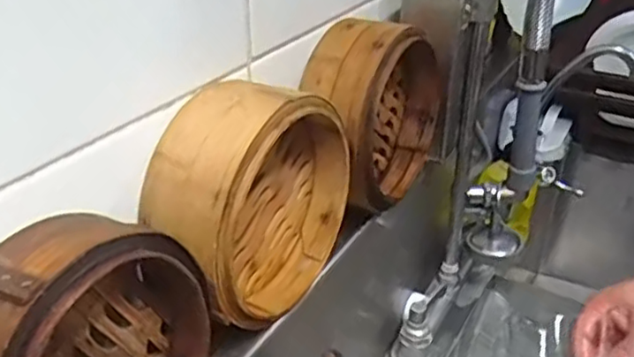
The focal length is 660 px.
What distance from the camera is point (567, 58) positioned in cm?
125.3

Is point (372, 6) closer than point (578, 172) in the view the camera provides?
Yes

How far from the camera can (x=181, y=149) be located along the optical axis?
0.409 m

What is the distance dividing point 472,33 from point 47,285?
477 millimetres

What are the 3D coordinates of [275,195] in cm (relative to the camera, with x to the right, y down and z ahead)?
(-3.0, 1.3, 48.7)

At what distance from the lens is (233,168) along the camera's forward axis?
39.0 centimetres

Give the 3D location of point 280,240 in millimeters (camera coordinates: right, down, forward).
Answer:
(-28, 48, 509)

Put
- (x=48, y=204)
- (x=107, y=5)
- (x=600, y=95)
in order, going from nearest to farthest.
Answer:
(x=48, y=204)
(x=107, y=5)
(x=600, y=95)

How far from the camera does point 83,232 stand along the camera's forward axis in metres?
0.336

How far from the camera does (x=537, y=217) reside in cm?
132.9

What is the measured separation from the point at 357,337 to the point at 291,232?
0.265m

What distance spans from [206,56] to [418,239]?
1.376 ft

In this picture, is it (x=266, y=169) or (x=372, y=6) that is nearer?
(x=266, y=169)

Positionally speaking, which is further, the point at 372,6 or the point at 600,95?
the point at 600,95

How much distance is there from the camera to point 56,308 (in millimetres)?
299

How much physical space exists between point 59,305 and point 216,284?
0.117m

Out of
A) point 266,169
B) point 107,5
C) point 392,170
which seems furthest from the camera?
point 392,170

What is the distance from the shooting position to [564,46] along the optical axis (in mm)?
1233

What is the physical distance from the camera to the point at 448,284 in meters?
0.804

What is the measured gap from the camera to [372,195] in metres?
0.555

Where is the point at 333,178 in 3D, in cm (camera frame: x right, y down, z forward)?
(1.3, 0.0, 52.0)

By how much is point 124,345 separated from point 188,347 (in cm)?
4.5

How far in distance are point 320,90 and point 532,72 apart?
0.888 feet
